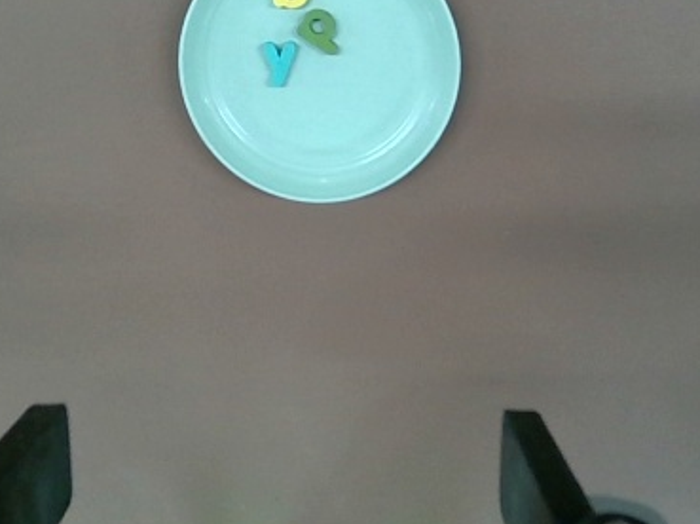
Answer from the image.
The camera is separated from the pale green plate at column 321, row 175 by 56 cm.
